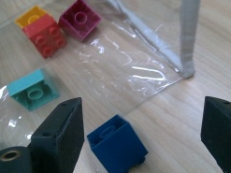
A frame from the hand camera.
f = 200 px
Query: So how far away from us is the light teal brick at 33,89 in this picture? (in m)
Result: 0.181 m
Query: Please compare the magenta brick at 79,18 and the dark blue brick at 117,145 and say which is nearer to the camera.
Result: the dark blue brick
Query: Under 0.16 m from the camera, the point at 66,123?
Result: yes
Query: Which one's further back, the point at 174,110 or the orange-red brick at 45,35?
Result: the orange-red brick at 45,35
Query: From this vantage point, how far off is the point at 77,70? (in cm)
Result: 21.2 cm
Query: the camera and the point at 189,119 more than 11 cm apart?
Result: yes
